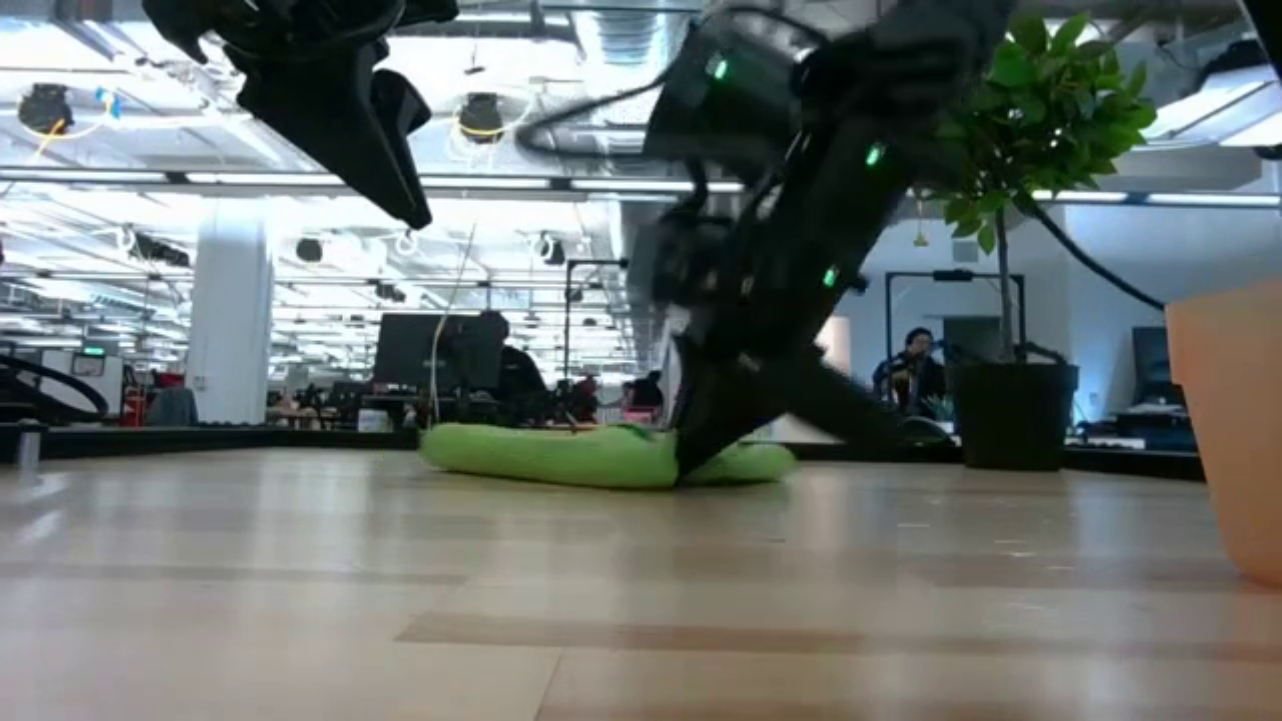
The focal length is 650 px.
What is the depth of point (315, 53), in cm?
27.5
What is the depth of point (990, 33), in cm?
31.9
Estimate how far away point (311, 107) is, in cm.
29.5
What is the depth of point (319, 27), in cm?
27.4
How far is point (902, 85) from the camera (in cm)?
31.8
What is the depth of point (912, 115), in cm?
33.2
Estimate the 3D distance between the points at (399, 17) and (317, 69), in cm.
7.6
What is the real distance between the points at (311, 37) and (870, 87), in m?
0.260
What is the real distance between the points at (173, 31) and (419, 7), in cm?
13.0
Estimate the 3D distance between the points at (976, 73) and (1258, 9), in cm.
22.2
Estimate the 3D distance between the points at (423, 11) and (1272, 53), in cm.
48.9
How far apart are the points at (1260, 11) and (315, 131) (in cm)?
52.8
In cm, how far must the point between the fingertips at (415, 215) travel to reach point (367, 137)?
4.3
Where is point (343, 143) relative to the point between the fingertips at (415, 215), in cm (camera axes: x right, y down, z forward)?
-2.2, -2.6, -3.0
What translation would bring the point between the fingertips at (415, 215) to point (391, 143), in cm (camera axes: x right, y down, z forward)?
-1.8, -4.2, 1.6
